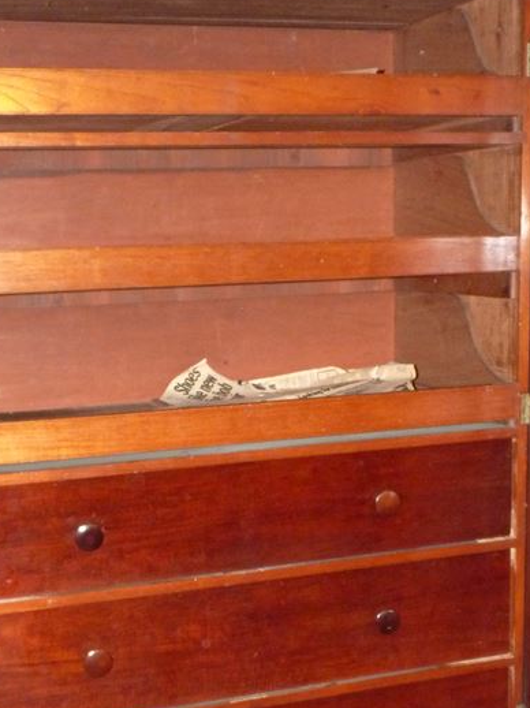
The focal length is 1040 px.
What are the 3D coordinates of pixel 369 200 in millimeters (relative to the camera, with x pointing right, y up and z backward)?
(218, 314, -2228)

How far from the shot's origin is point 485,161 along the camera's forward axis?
199 cm

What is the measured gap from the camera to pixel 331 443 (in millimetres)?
1812

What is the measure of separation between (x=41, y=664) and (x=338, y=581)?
1.77 feet

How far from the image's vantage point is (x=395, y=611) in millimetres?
1875

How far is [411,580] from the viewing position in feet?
6.18

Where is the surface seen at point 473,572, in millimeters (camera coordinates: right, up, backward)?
(394, -411, -1924)

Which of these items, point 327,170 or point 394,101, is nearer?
point 394,101

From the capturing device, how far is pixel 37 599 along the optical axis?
166 cm

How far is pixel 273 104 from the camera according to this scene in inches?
69.5

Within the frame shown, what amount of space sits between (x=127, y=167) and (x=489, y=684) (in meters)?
1.21

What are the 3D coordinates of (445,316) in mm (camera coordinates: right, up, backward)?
(363, 72, -2108)

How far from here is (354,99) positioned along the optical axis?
1804 mm

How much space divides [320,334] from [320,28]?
0.60 meters

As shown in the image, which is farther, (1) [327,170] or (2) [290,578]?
(1) [327,170]

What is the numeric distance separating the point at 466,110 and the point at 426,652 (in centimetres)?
98

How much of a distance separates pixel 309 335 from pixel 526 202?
53cm

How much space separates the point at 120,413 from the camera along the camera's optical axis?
173cm

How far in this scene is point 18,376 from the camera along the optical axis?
6.58 feet

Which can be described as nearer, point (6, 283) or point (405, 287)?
point (6, 283)

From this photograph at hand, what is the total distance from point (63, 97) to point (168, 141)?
0.17 meters
